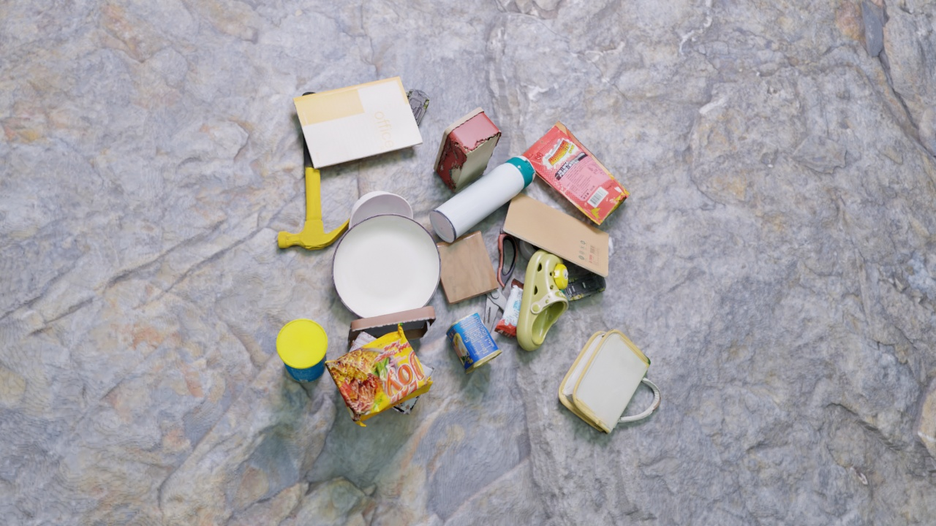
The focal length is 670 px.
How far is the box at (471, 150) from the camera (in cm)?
120.9
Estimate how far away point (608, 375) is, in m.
1.182
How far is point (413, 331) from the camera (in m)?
1.013
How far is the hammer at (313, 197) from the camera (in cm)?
121.6
